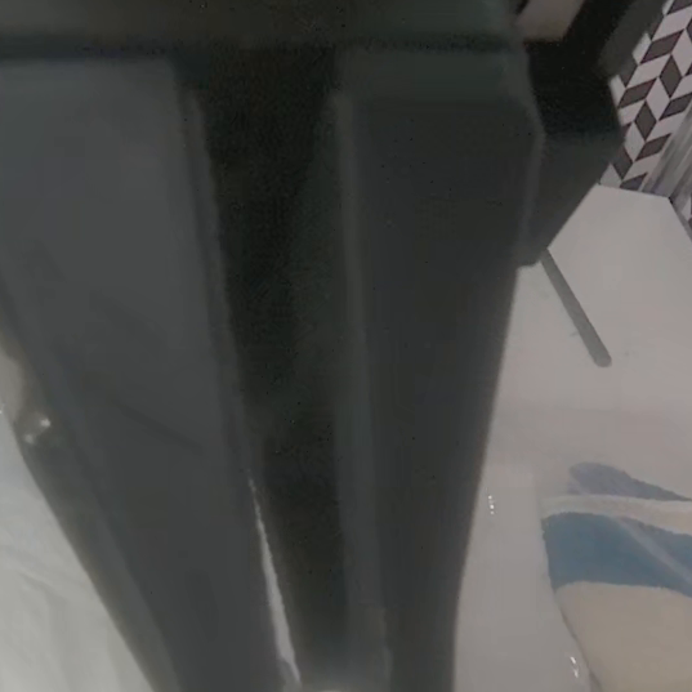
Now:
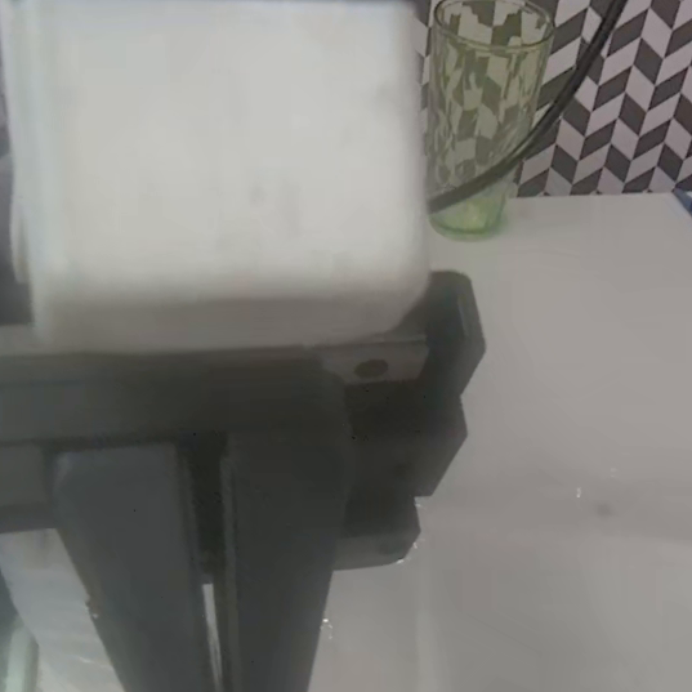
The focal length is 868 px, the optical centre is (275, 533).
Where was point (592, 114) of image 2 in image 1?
hidden
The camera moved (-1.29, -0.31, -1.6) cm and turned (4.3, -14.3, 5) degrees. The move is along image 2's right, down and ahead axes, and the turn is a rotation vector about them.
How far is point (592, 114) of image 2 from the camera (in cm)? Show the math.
Match in image 1: hidden, so can't triangulate
Depth by eye ≈ 70.3 cm
